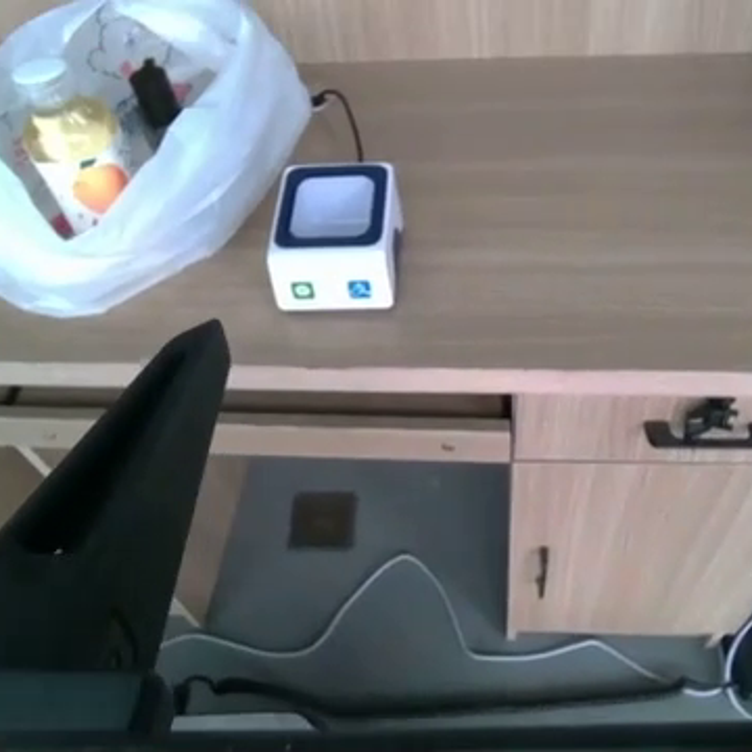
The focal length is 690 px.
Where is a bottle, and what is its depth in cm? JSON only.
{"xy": [76, 145], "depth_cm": 49.6}
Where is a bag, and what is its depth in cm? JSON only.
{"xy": [193, 195], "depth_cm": 53.5}
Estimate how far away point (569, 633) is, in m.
1.085
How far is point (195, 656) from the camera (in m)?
1.054
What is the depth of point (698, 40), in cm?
77.7
